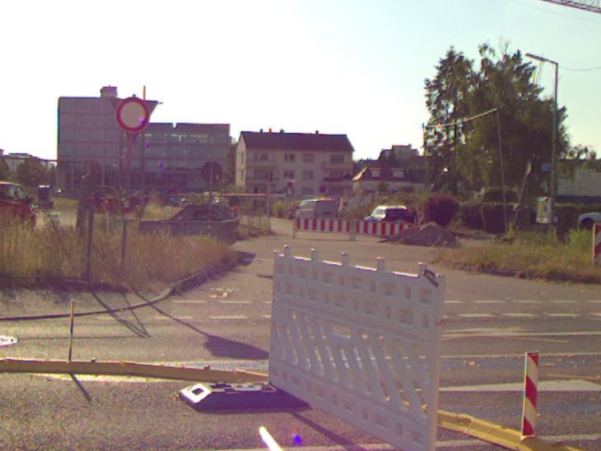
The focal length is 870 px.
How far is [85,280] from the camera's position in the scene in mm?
13379

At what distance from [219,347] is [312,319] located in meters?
2.66

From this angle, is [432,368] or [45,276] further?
[45,276]

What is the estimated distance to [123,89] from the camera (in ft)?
47.9

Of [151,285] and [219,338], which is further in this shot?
[151,285]

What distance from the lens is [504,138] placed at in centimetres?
6159

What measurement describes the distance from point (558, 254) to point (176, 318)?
1296cm

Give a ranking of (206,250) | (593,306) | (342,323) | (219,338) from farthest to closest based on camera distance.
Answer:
1. (206,250)
2. (593,306)
3. (219,338)
4. (342,323)

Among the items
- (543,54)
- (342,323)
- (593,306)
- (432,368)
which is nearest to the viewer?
(342,323)

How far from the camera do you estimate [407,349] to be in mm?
4943

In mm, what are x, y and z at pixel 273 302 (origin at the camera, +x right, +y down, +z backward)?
(-221, 544, -6444)

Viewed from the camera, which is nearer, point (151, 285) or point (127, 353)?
point (127, 353)

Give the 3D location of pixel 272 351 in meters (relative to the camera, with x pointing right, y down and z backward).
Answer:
(-0.23, 0.89, -6.49)

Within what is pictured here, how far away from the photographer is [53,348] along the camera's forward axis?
7.88 meters

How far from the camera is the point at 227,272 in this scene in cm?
1796

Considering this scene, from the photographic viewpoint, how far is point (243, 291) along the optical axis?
46.0 feet

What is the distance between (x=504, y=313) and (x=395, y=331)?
7810 millimetres

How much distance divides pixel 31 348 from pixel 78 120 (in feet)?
23.4

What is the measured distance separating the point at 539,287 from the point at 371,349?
12.4 m

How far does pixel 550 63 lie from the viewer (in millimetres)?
36702

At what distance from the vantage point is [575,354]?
9.09 metres

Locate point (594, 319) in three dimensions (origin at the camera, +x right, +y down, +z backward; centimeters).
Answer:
(376, 117, -1207)

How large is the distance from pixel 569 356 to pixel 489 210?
1589 inches
